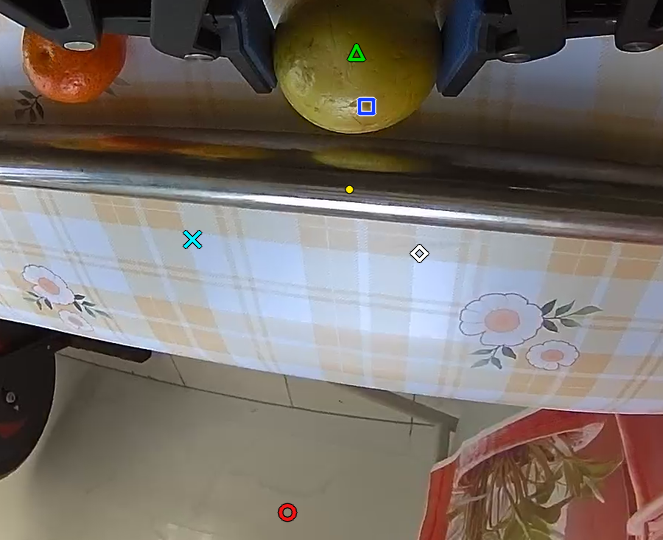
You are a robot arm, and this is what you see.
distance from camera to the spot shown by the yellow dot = 17.7 centimeters
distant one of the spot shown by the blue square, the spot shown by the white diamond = the spot shown by the white diamond
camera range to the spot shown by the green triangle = 11.9 centimeters
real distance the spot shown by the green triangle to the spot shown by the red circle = 120.8 centimeters
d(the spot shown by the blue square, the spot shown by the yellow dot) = 5.0 centimeters
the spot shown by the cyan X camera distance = 25.3 centimeters
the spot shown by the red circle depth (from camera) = 116.1 centimeters
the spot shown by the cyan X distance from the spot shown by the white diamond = 10.6 centimeters
